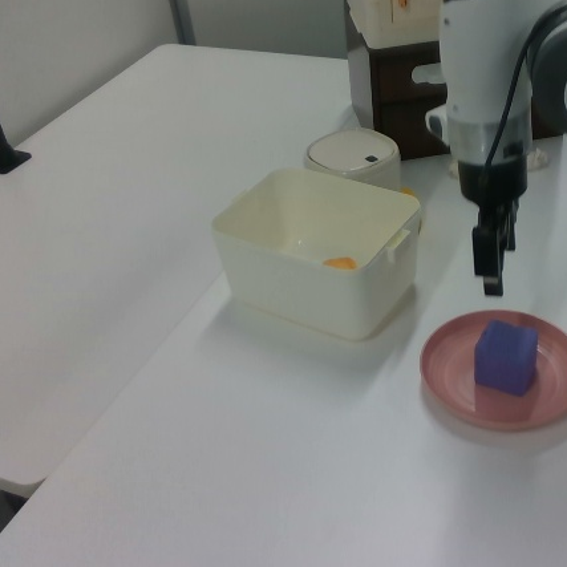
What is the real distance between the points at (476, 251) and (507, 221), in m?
0.056
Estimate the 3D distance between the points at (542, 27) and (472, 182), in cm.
18.0
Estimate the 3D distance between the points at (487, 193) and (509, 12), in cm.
19.4
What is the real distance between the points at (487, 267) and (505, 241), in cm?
3.7
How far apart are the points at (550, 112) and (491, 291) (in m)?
0.255
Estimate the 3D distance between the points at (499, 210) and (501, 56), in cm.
17.9
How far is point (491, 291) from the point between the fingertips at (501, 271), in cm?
5.5
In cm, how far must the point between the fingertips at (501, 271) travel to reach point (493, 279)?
6.4
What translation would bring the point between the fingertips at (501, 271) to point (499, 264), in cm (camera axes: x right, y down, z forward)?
-1.3, -0.9, -7.2
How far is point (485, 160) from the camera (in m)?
0.834
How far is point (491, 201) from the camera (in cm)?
86.8
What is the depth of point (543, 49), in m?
0.733
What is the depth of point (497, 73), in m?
0.780
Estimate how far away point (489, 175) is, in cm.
85.7
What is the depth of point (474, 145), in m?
0.828
